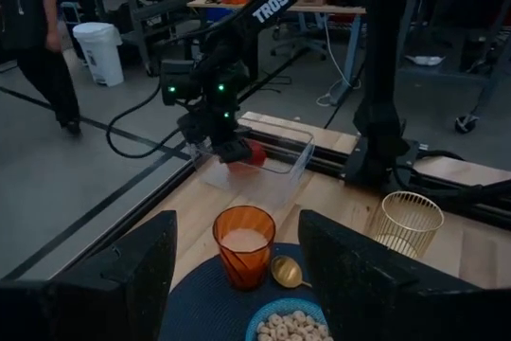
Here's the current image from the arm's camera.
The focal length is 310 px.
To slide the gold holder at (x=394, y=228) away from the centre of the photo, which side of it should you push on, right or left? left
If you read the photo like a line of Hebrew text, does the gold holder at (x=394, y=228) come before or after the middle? before
